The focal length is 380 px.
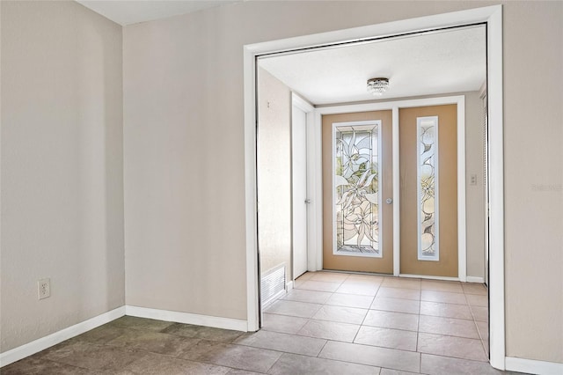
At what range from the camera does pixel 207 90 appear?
2982mm

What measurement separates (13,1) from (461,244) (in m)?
4.57

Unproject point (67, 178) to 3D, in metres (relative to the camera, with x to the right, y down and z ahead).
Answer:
(-1.54, -0.07, 2.75)

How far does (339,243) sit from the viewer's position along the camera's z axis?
482 cm

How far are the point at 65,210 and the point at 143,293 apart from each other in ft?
3.10

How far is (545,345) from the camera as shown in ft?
7.20

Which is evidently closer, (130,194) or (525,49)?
(525,49)

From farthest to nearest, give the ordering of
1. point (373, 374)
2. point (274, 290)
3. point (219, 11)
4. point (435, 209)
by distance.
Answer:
1. point (435, 209)
2. point (274, 290)
3. point (219, 11)
4. point (373, 374)

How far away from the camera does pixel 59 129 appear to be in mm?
2691

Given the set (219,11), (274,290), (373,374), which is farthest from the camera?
(274,290)

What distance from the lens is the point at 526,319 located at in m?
2.22

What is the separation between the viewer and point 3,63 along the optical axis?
2.34 m

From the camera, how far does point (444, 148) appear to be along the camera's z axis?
442 centimetres

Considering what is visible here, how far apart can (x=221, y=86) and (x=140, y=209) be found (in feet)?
4.05

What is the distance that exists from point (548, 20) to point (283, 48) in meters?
1.62

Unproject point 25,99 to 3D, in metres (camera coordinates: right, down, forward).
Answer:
(-1.65, -0.57, 2.47)

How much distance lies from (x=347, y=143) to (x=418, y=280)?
72.2 inches

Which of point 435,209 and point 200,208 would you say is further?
point 435,209

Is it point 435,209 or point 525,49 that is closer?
point 525,49

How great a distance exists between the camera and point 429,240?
4500 mm

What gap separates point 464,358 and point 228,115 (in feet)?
7.56

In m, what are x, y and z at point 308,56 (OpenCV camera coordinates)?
(0.23, -1.14, 3.32)

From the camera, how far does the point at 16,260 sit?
240 centimetres
